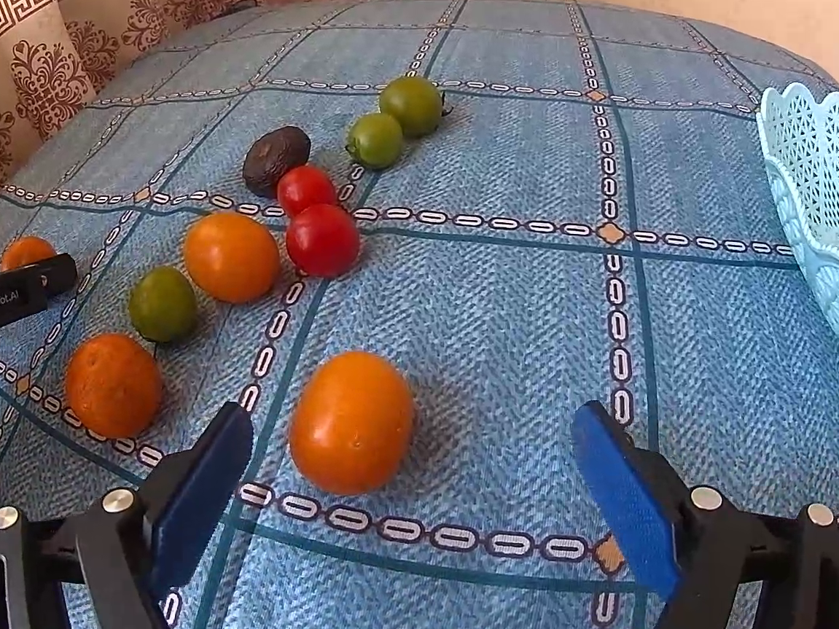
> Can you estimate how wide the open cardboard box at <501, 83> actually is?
Can't see any open cardboard box
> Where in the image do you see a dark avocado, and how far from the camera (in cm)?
<277, 158>, 20.2 cm
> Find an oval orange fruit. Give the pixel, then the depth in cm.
<352, 420>, 10.9 cm
